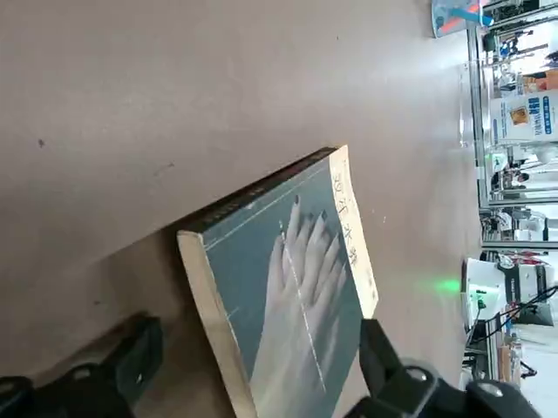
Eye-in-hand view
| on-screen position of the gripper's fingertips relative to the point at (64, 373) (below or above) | above |
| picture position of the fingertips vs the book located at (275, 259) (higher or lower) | lower |
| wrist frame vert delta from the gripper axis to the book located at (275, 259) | 2.2 cm up |
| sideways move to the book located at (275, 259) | 0.5 cm right |
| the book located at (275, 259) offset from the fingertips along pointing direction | 3.3 cm |
